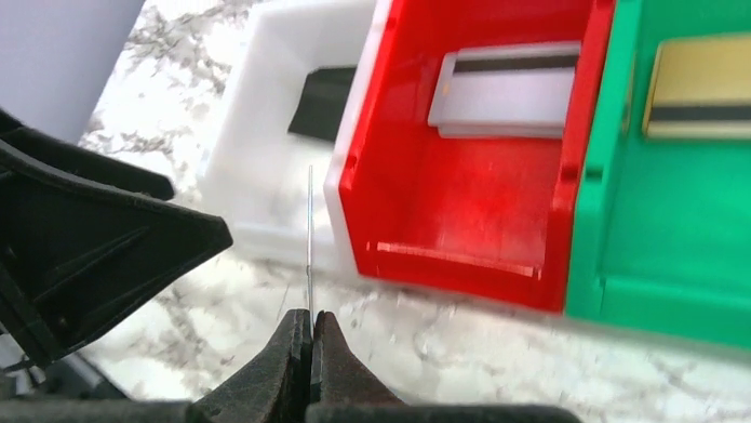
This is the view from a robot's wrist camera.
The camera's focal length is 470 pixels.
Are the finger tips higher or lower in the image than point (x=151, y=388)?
Higher.
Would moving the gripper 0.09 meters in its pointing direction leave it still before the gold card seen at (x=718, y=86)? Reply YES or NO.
YES.
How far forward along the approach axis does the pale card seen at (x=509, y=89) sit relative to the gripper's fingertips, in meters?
0.193
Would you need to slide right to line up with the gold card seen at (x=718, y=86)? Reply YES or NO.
YES.
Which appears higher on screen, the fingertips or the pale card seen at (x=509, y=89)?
The pale card seen at (x=509, y=89).
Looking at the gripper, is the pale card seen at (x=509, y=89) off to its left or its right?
right
